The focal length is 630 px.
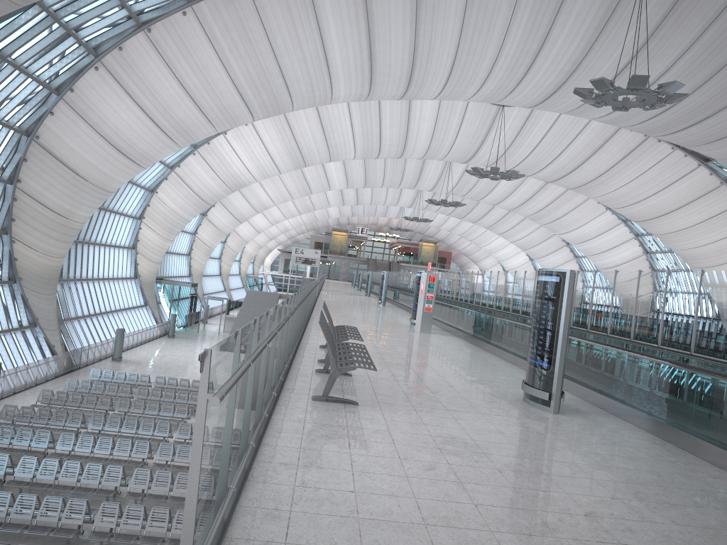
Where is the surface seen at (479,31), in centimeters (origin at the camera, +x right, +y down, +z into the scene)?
(507, -1052, 2748)

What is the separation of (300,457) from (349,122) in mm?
41939

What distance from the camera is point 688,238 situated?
50654 mm

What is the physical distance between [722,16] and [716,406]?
2506cm

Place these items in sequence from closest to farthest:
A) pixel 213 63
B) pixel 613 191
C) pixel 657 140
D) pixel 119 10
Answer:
pixel 119 10
pixel 213 63
pixel 657 140
pixel 613 191

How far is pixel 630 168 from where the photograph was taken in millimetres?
46809

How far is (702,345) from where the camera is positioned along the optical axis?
9.50 metres

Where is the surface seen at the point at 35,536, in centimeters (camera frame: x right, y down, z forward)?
(-711, 572, 1366)

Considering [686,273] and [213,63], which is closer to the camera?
[686,273]

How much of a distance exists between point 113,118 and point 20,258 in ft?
26.3

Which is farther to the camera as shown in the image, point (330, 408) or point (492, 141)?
point (492, 141)

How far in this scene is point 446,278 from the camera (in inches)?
1208

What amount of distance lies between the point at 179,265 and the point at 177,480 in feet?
159

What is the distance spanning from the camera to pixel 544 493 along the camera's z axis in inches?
188

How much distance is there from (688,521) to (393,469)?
2.15 metres

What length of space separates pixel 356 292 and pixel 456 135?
16.7 meters

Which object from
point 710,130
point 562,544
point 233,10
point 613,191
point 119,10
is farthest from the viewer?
point 613,191

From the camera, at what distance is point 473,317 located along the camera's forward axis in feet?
58.1

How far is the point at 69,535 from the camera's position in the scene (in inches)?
512

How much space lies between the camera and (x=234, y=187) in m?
49.7

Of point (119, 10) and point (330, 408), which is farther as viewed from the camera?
point (119, 10)

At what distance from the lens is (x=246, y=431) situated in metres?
4.68

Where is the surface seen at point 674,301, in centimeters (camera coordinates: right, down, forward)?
(514, 49, 1042)
